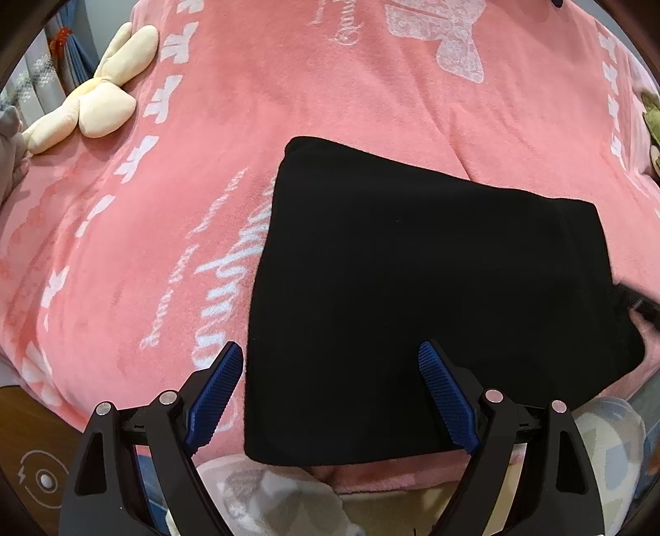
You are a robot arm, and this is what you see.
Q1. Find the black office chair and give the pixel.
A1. not in frame

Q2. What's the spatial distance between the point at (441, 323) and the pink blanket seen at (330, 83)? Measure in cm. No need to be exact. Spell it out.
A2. forty-one centimetres

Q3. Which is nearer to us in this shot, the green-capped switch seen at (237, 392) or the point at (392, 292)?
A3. not visible

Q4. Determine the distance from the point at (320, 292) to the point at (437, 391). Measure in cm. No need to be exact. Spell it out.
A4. seven centimetres

